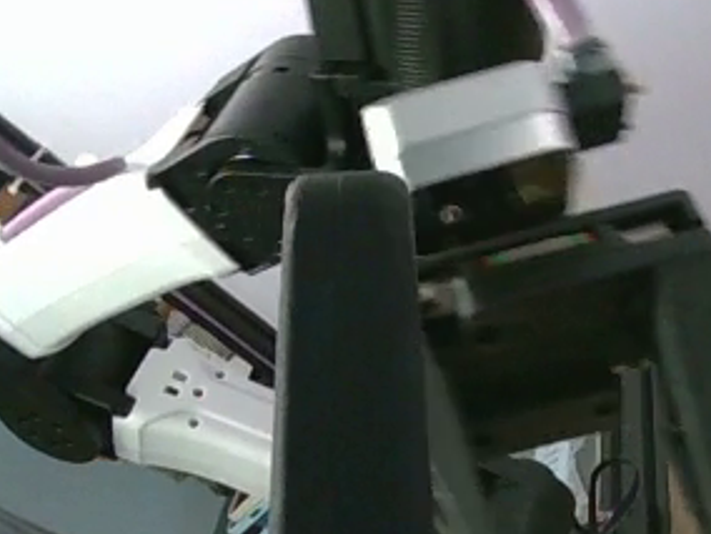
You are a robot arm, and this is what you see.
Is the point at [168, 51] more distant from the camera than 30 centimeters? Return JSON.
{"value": true}

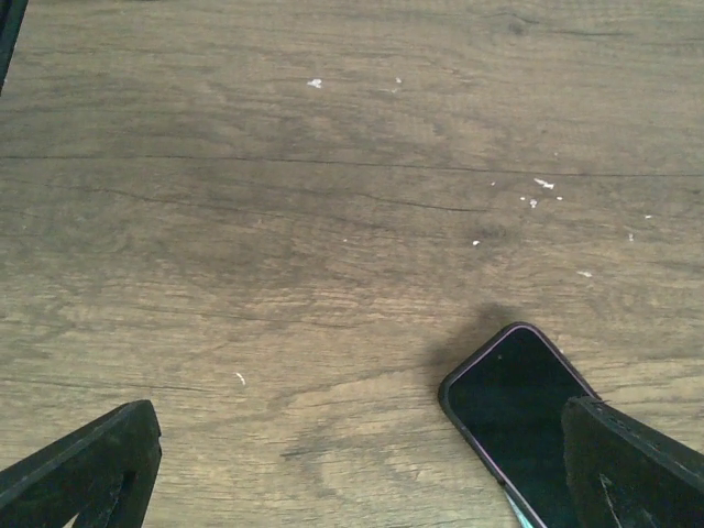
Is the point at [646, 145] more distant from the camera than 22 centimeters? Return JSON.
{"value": true}

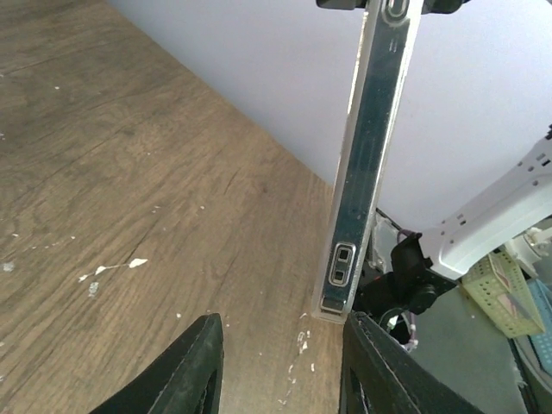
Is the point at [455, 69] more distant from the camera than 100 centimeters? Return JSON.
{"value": false}

